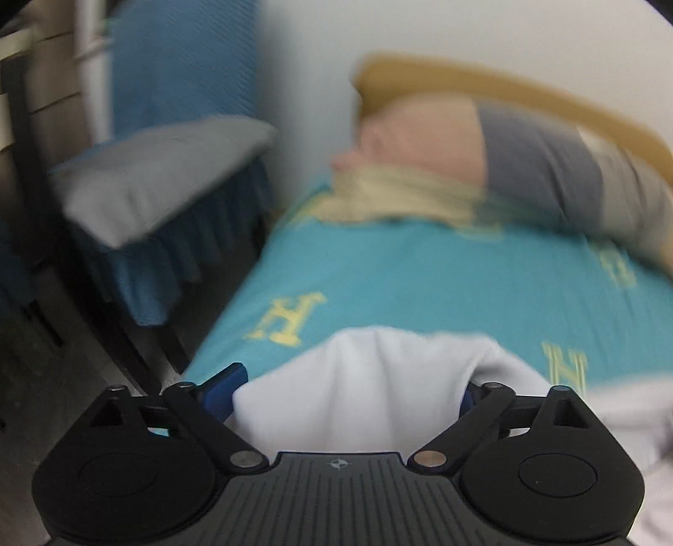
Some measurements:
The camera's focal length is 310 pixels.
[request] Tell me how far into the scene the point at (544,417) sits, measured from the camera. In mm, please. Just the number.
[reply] 69
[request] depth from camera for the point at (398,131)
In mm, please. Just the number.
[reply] 269
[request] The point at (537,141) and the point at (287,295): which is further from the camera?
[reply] point at (537,141)
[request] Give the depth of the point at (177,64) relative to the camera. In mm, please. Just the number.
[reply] 516
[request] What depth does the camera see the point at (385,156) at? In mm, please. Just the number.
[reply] 262
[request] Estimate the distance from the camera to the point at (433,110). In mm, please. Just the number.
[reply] 263
